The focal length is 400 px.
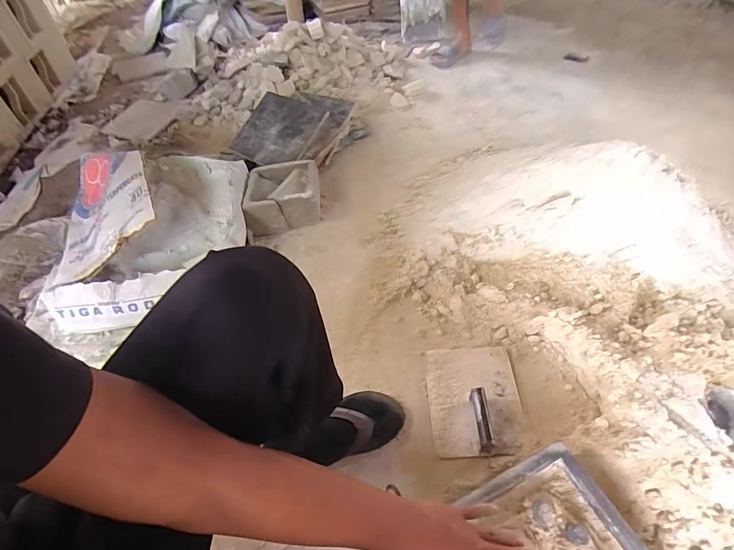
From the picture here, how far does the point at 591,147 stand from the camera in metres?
0.82

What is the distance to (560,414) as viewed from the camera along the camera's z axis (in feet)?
2.35

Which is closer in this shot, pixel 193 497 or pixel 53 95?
pixel 193 497

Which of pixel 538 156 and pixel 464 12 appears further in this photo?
pixel 464 12

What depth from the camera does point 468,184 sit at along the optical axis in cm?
99.8

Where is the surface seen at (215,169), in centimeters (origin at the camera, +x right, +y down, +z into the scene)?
(-40.9, -28.4, 106.6)

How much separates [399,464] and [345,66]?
136.1 cm

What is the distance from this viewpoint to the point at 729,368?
71.4cm

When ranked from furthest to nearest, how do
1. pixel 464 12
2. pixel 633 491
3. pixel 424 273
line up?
pixel 464 12, pixel 424 273, pixel 633 491

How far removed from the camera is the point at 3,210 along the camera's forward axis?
118.7 cm

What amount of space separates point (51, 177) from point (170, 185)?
0.48 metres

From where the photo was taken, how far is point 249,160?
115.6 centimetres

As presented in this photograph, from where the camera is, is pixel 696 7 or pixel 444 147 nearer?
pixel 444 147

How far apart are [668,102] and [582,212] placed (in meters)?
0.95

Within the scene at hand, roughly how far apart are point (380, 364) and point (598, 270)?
0.50 metres

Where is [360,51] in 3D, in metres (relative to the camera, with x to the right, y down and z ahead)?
(-0.027, -0.905, 1.596)

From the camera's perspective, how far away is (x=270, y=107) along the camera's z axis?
1.17m

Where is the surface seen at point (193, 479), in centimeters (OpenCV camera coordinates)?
(-12.0, 14.2, 27.4)

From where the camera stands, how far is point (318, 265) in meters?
0.98

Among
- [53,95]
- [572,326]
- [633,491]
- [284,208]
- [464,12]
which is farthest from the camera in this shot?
[464,12]

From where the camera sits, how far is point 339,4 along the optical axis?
5.875 ft

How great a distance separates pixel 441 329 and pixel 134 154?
86.4cm

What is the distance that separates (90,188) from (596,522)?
126.1 cm
